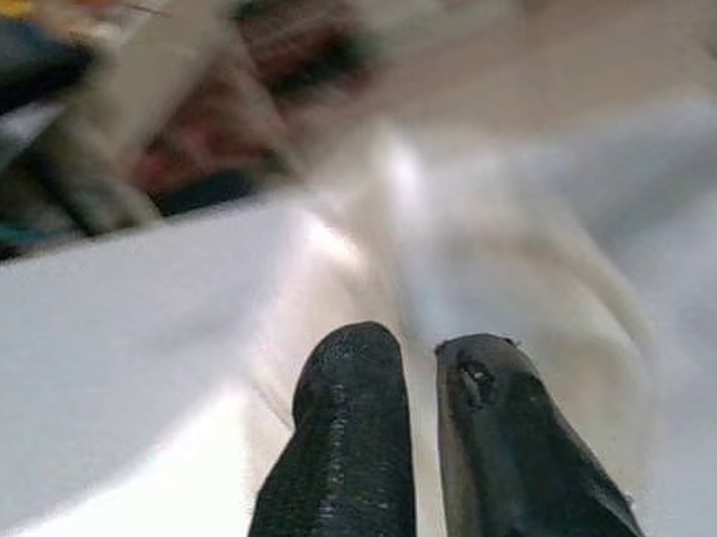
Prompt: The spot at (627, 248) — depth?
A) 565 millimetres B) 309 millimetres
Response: B

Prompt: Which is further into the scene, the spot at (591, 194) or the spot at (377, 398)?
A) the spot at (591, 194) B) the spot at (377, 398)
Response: A

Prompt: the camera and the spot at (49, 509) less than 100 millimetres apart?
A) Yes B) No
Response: B

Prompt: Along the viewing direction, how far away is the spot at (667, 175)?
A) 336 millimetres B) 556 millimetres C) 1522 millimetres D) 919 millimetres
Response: A

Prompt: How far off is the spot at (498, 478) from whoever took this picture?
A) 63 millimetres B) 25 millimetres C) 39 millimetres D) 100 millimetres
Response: A

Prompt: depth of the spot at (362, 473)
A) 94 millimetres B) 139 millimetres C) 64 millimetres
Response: C

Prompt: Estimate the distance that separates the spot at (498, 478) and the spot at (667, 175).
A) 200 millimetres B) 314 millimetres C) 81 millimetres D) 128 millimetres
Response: B

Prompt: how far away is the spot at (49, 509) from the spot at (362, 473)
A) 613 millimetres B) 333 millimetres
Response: B

